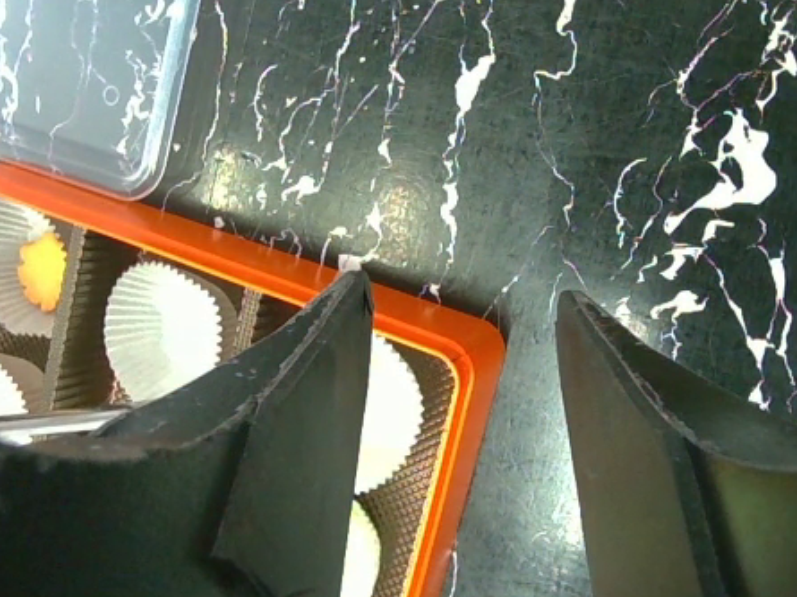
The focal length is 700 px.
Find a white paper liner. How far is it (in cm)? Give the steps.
Pixel: (394, 409)
Endpoints: (384, 480), (400, 356)
Size in the image = √((400 − 384)² + (480 − 356)²) = 125 px
Physical size ≈ 5.6 cm
Depth = focal length × physical size ÷ size in the image = 700 × 5.6 ÷ 125 = 31.4 cm
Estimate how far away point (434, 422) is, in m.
0.309
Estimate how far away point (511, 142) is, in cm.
32.2
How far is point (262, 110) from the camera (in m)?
0.362
